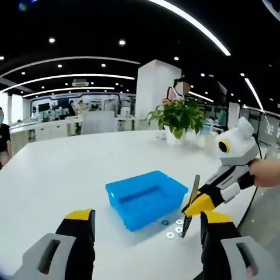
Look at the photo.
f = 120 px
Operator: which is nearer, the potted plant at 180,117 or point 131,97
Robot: Between the potted plant at 180,117 and point 131,97, the one more in the foreground is the potted plant at 180,117.
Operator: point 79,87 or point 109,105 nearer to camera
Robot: Out of point 79,87 and point 109,105, closest to the camera is point 109,105.
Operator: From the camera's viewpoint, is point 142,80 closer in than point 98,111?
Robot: No
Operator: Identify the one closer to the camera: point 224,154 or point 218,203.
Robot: Between point 224,154 and point 218,203, the one closer to the camera is point 218,203.
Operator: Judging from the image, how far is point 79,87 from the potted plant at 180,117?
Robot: In the real scene, point 79,87 and the potted plant at 180,117 are separated by 5.12 meters, point to point.
